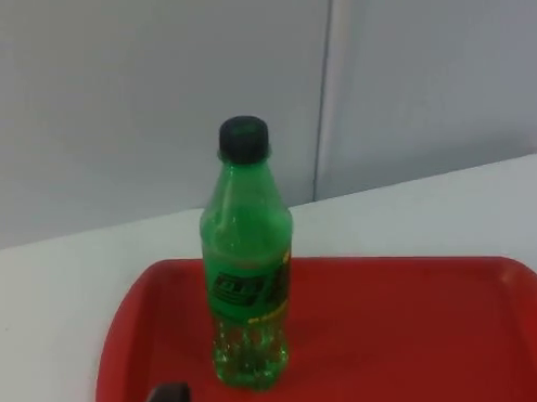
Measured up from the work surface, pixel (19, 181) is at three inches.
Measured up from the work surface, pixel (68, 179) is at three inches.
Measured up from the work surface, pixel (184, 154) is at three inches.
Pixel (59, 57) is eight inches above the work surface.
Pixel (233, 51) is seven inches above the work surface.
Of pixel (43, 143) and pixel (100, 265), pixel (100, 265) is lower.
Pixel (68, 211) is one inch above the work surface.
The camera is eighteen inches above the work surface.
